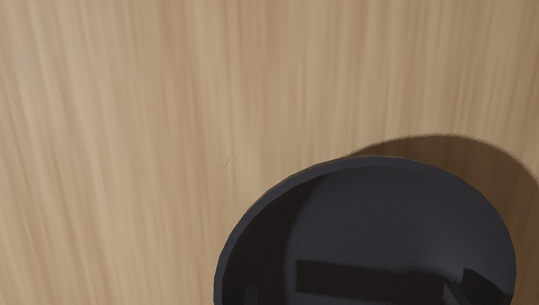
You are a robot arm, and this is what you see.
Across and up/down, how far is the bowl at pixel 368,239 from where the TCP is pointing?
1.1cm to the right, 1.4cm up
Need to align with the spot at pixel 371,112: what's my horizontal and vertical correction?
0.8cm to the right, 6.6cm up
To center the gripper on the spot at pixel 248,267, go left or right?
Left
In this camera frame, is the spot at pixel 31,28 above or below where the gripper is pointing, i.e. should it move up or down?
Up
